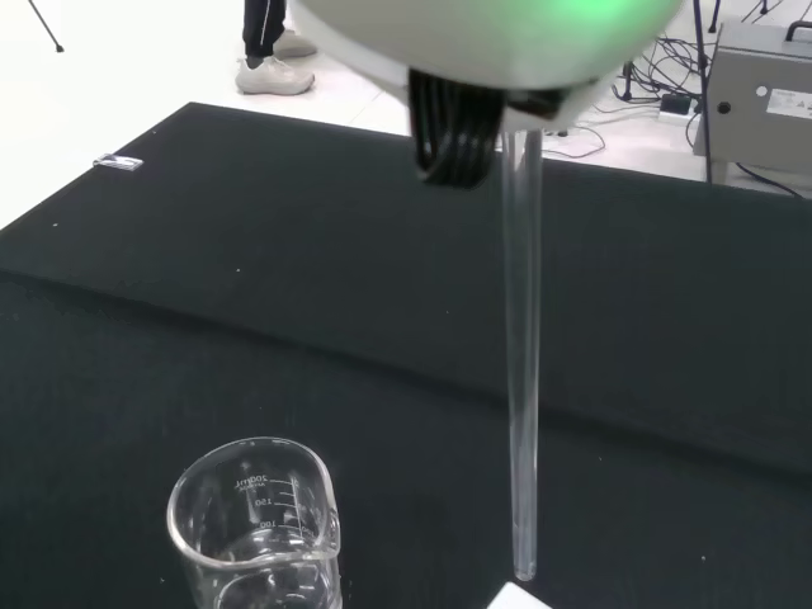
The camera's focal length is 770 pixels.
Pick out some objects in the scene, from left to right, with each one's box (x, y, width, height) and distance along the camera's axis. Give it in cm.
- white object: [93, 154, 50, 17], 77.4 cm
- clear glass beaker: [166, 438, 175, 171], 38.0 cm
- white object: [236, 57, 79, 38], 273.1 cm
- white object: [657, 109, 38, 20], 257.1 cm
- gray metal box: [708, 23, 104, 155], 201.0 cm

